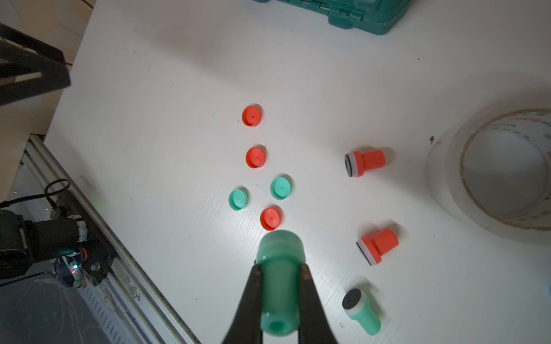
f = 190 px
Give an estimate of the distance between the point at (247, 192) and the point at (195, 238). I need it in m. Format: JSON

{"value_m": 0.11}

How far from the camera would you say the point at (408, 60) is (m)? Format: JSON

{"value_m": 0.20}

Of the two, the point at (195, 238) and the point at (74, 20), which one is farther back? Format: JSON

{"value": "point at (74, 20)"}

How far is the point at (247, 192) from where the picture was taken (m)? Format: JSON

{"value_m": 0.26}

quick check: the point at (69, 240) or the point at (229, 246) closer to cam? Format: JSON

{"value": "point at (229, 246)"}

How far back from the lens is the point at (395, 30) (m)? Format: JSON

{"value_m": 0.21}

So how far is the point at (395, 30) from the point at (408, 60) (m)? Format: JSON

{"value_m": 0.04}

